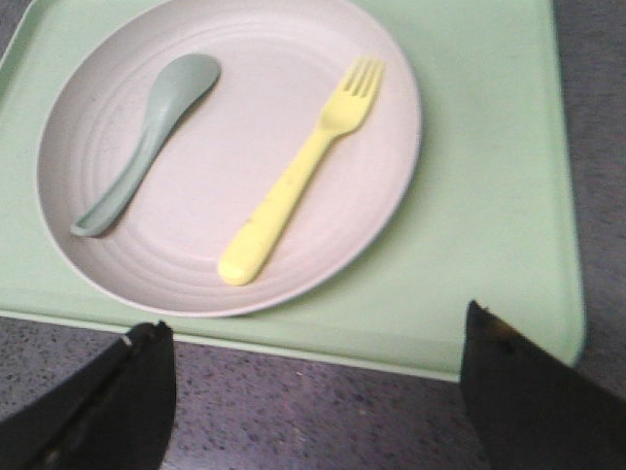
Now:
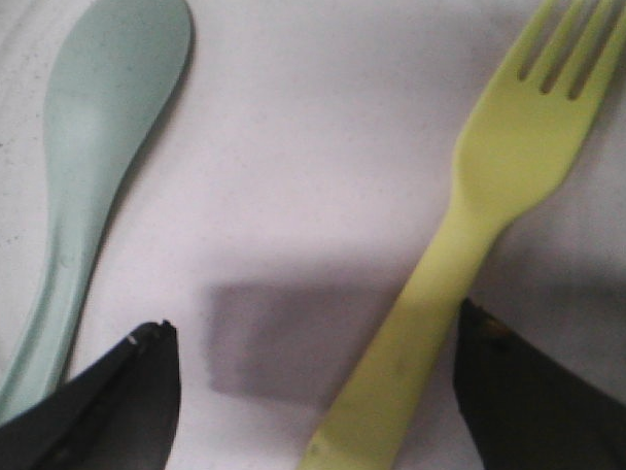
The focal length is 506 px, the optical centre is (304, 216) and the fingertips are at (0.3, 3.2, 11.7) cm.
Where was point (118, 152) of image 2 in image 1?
[181, 104]
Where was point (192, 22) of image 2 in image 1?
[219, 68]
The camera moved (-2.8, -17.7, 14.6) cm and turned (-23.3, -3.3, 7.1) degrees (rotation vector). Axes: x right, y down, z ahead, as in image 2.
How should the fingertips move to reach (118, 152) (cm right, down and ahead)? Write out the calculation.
Match in image 1: (181, 104)
Lens distortion: small
Without the rotation = (181, 104) rotated by (23.3, 3.3, -7.1) degrees = (162, -125)
Shift in y = -125 - 152 = -277 px
Pixels from centre = -125 - 216 = -341 px
Depth = (focal length * move down - pixels from centre * move ahead) / shift = (506 * (-17.7) - (-341) * 14.6) / (-277) = (-8956.2 - (-4978.6)) / (-277) = -3977.6 / (-277) = 14.4 cm
Right of the camera = (x - centre x) * depth / focal length = (118 - 304) * 14.4 / 506 = -5.3 cm
Down from the camera = (y - centre y) * depth / focal length = (152 - 216) * 14.4 / 506 = -1.8 cm
From the fingertips = (right, down, depth) - fingertips = (-5.3, -1.8, 14.4) - (0.3, 3.2, 11.7) = (-5.6, -5.0, 2.7) cm
Between the fingers? no
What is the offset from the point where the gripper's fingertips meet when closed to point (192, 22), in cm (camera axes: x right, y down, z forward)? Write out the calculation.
Match in image 1: (219, 68)
Lens distortion: small
Without the rotation = (219, 68) rotated by (23.3, 3.3, -7.1) degrees = (196, -185)
Shift in y = -185 - 22 = -207 px
Pixels from centre = -185 - 216 = -401 px
Depth = (focal length * move down - pixels from centre * move ahead) / shift = (506 * (-17.7) - (-401) * 14.6) / (-207) = (-8956.2 - (-5854.6)) / (-207) = -3101.6 / (-207) = 15.0 cm
Right of the camera = (x - centre x) * depth / focal length = (192 - 304) * 15.0 / 506 = -3.3 cm
Down from the camera = (y - centre y) * depth / focal length = (22 - 216) * 15.0 / 506 = -5.8 cm
From the fingertips = (right, down, depth) - fingertips = (-3.3, -5.8, 15.0) - (0.3, 3.2, 11.7) = (-3.6, -9.0, 3.3) cm
Between the fingers? no
